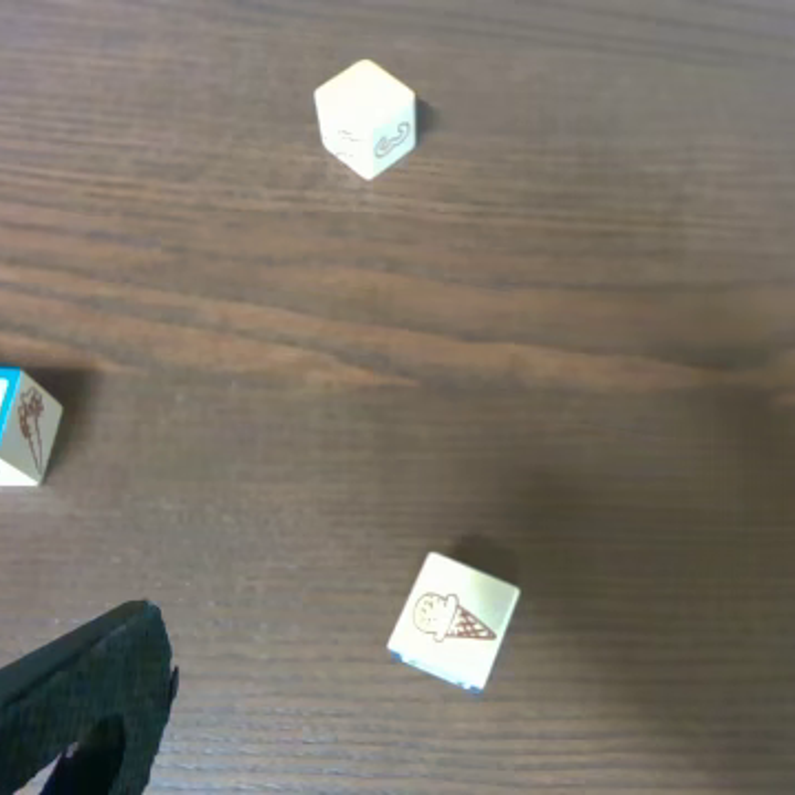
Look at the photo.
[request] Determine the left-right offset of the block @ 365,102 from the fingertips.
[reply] Left by 59mm
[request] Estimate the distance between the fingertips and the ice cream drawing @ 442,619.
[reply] About 118mm
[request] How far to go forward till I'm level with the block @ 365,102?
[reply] About 239mm
